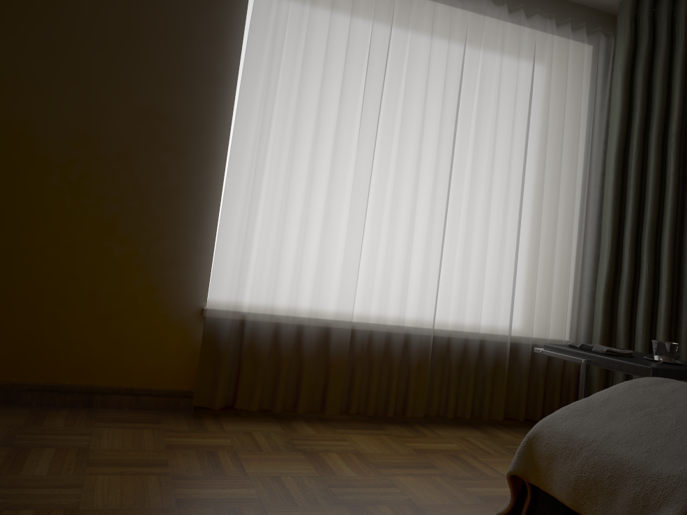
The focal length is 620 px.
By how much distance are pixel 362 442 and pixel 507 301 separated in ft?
3.78

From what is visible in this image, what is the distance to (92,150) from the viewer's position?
2.73 m

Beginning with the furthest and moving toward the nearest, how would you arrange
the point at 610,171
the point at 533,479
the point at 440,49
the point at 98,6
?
the point at 610,171
the point at 440,49
the point at 98,6
the point at 533,479

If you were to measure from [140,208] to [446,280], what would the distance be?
157 cm

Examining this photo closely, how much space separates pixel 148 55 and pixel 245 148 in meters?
0.62

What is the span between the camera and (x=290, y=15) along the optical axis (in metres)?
2.93

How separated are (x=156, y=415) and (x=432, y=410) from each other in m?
1.36

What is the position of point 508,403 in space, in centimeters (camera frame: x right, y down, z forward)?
(89, 79, 342)

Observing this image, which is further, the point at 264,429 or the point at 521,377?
the point at 521,377

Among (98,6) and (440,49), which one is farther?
(440,49)

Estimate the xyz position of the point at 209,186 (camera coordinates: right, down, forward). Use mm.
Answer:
(-636, -336, 2906)

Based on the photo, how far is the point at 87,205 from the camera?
2733 millimetres

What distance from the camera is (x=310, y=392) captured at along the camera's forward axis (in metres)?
3.01

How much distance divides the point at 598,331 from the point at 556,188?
83 cm

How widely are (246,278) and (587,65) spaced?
2.34 meters

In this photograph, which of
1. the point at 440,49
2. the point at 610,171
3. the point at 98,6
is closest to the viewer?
the point at 98,6

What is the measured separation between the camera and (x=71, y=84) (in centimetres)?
269

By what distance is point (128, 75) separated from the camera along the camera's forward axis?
2768 mm

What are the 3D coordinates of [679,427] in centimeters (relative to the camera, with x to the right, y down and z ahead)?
(88, 44, 166)

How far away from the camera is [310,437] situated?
2729mm

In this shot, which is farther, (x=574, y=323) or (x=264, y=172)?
(x=574, y=323)

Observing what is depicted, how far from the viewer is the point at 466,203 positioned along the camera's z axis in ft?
10.8

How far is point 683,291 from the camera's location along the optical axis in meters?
3.28
